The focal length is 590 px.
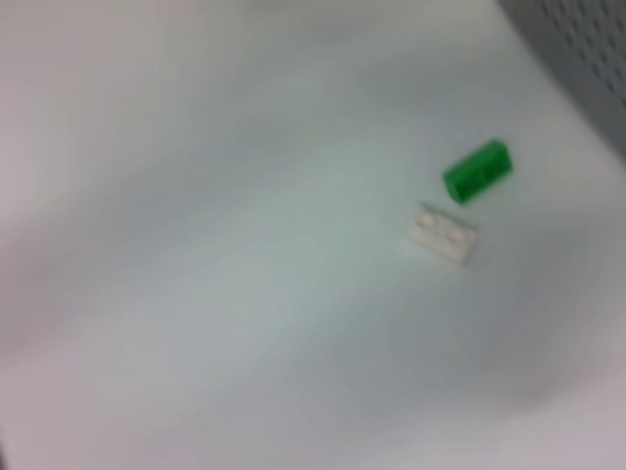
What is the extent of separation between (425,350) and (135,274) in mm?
148

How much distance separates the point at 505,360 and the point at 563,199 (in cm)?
8.5

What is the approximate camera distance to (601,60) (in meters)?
0.252

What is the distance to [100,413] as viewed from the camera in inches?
10.91

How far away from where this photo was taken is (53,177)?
1.074ft

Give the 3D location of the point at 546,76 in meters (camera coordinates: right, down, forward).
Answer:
(0.117, -0.083, 0.308)

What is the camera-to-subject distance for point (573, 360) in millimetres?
263

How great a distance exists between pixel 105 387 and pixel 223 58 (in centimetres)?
19.1

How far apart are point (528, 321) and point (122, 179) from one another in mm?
219

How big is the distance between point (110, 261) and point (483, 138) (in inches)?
7.95

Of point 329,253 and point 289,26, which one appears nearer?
point 329,253

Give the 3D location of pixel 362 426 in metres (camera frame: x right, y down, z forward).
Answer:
(0.019, 0.083, 0.263)

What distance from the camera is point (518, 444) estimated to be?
25.4 cm

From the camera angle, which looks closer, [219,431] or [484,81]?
[219,431]

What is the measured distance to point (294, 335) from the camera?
0.920ft

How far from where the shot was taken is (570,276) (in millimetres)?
276

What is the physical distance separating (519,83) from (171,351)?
22.5 cm

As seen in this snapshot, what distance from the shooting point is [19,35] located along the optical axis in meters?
0.370

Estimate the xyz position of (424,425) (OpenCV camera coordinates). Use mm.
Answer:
(46, 82, 260)

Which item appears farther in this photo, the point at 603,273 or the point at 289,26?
the point at 289,26

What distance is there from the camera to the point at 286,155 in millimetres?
317
